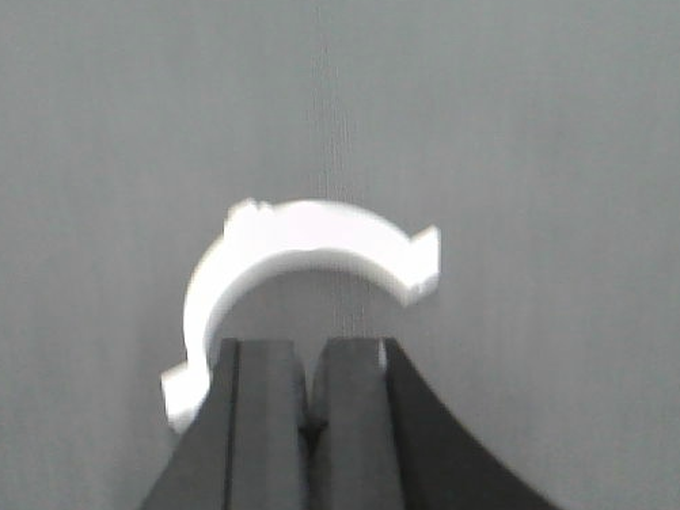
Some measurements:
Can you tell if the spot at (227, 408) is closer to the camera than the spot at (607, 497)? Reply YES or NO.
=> YES
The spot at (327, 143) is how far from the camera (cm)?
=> About 37.6 cm
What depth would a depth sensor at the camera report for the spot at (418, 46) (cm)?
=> About 41.3 cm
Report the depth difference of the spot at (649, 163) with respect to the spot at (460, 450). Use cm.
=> About 28.4 cm
